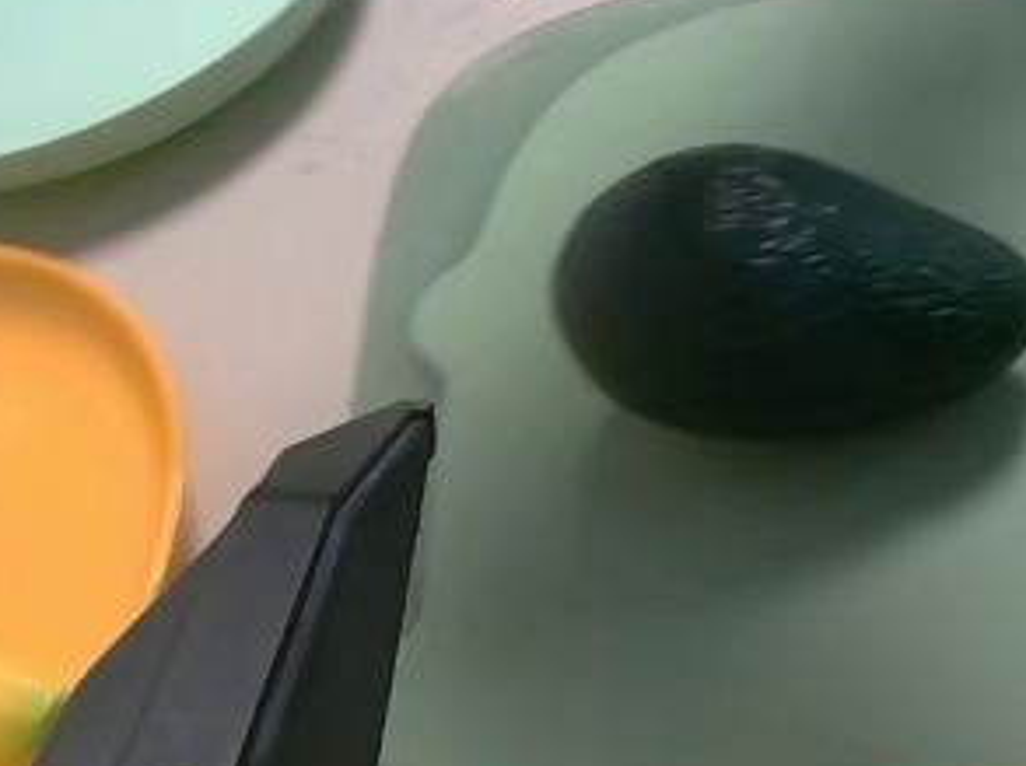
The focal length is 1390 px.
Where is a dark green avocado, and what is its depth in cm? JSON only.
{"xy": [747, 292], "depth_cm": 22.7}
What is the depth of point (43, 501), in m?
0.29
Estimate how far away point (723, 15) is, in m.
0.35
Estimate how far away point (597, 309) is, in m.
0.24
